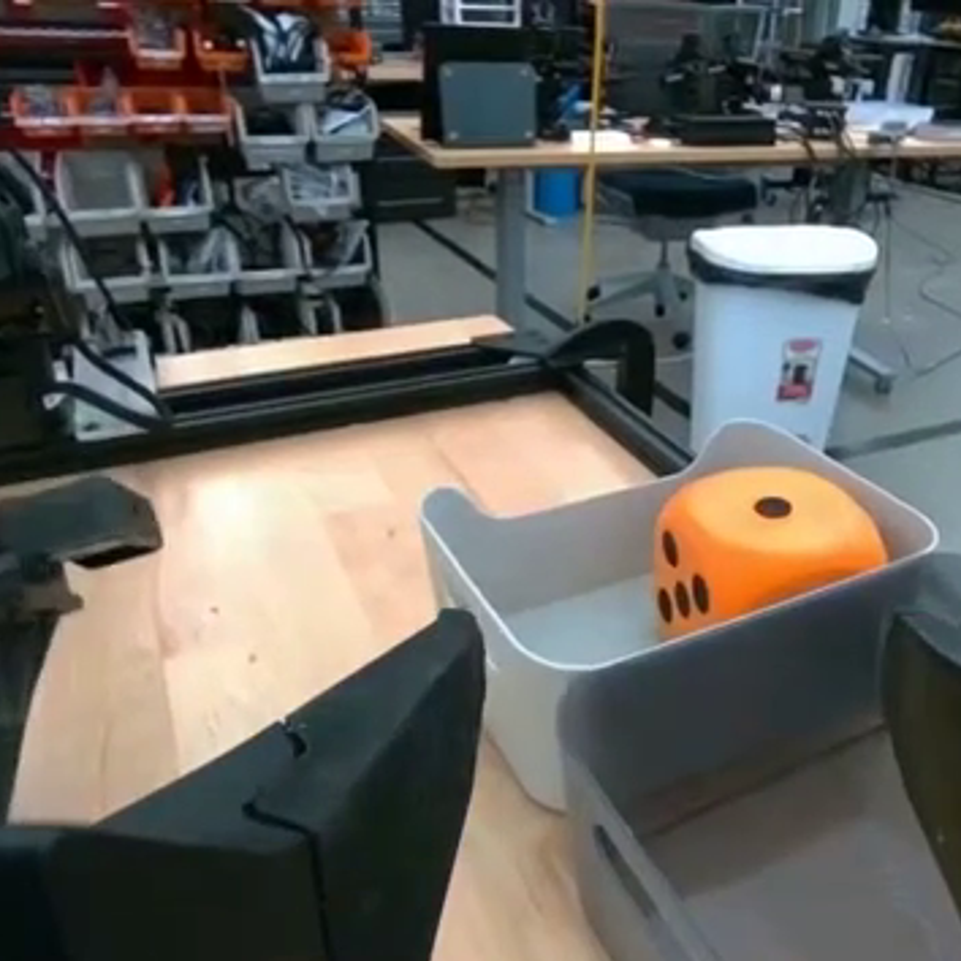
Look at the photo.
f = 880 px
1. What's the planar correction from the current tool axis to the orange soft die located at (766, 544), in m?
Right: 0.058 m, down: 0.088 m
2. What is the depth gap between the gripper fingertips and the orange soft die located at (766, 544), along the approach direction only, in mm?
Around 227 mm
